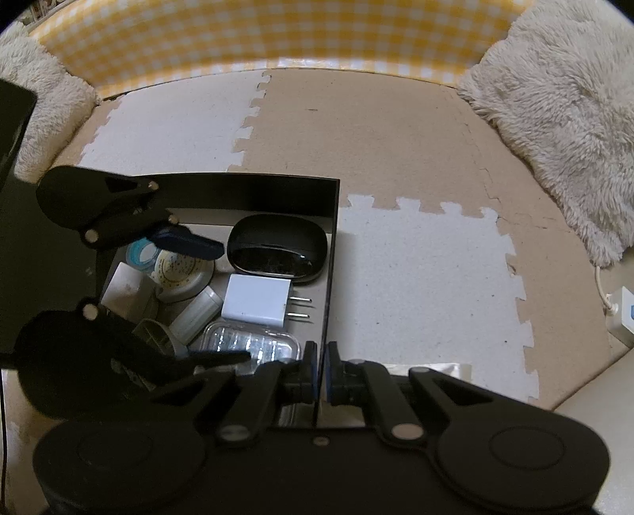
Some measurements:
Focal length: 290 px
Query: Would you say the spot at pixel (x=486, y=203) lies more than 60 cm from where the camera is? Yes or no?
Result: no
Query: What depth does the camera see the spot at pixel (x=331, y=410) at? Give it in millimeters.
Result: roughly 190 mm
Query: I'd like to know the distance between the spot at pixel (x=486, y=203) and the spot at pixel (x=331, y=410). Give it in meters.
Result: roughly 0.260 m
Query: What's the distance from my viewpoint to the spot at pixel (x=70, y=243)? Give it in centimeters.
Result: roughly 10.2 cm
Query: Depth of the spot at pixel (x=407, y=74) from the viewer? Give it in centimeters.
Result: roughly 38.8 cm
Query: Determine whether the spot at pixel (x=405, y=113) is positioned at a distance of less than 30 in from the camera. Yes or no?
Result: yes
